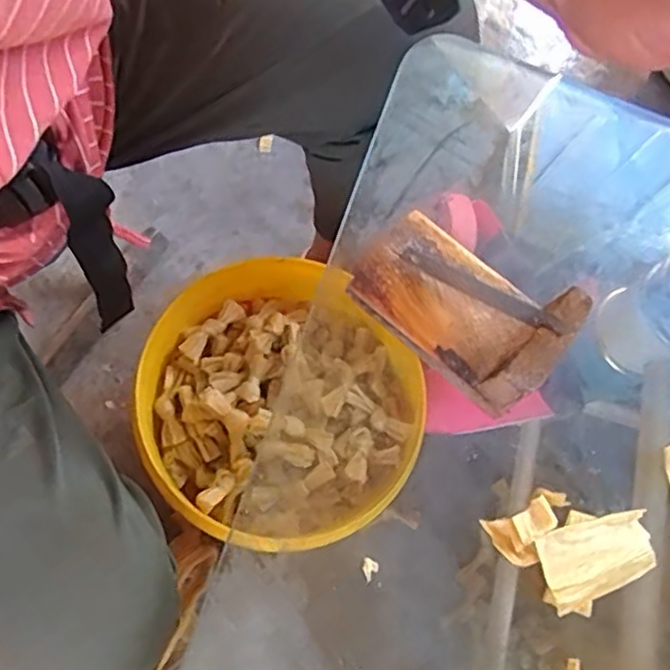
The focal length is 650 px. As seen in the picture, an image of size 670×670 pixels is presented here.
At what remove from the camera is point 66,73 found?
0.292 meters

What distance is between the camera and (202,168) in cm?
89.2

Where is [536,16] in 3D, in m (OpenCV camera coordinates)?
(0.242, -0.383, 0.782)

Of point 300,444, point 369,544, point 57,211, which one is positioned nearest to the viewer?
point 57,211

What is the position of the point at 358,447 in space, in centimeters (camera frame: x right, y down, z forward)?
(2.1, 10.2, 58.6)

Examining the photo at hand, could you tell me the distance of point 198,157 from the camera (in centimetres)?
89.7

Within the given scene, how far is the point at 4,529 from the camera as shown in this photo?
296mm

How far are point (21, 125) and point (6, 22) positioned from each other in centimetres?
6.1

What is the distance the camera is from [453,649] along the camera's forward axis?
73.4 cm

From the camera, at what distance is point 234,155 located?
908 millimetres

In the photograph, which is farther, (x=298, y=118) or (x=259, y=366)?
(x=259, y=366)

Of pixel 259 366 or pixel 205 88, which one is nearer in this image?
pixel 205 88

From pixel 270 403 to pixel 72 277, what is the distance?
0.357 metres

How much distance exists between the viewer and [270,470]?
585 millimetres

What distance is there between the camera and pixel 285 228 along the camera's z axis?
0.872 metres

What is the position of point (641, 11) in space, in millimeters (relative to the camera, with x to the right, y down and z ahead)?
(107, -113, 228)

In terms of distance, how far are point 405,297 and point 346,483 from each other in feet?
0.939

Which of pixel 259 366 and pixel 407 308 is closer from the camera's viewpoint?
pixel 407 308

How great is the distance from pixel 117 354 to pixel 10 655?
537 millimetres

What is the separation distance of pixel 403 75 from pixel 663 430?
13.67 inches

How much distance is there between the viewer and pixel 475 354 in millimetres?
346

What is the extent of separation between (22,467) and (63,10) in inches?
8.00

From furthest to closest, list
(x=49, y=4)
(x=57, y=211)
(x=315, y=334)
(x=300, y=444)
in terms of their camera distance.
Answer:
1. (x=315, y=334)
2. (x=300, y=444)
3. (x=57, y=211)
4. (x=49, y=4)
